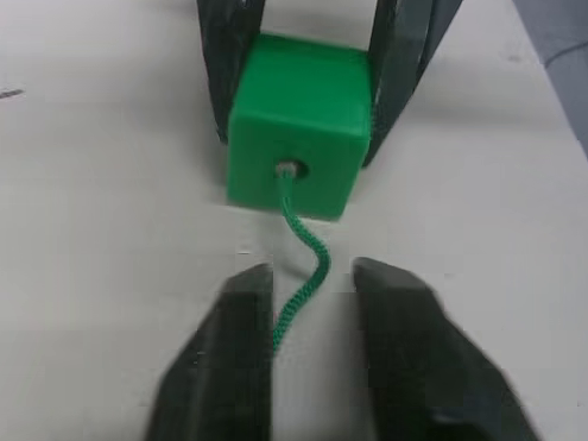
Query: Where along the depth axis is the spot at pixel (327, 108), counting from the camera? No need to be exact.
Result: 10 cm
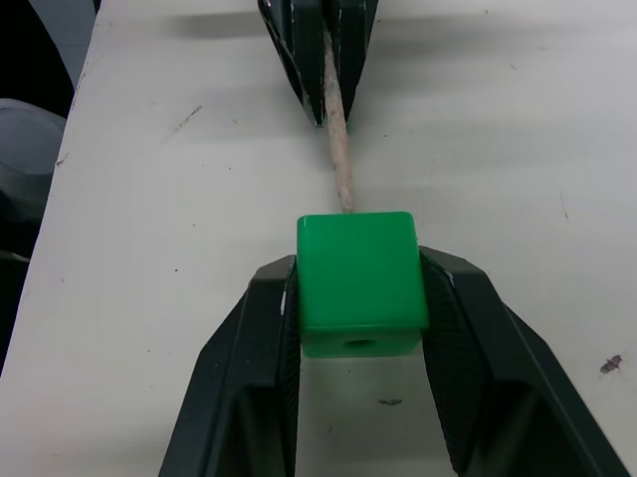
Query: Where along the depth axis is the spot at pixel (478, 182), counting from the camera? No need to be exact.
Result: 12 cm
